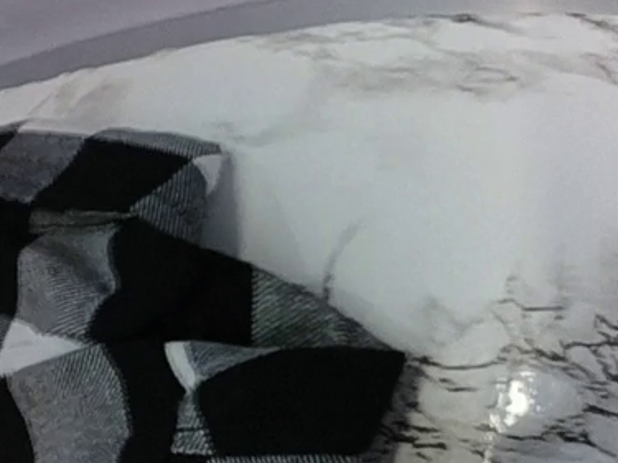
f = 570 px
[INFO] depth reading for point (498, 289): 11.4 cm
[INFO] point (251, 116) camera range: 15.9 cm
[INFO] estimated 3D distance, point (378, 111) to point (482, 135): 2.8 cm
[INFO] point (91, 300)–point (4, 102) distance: 15.1 cm
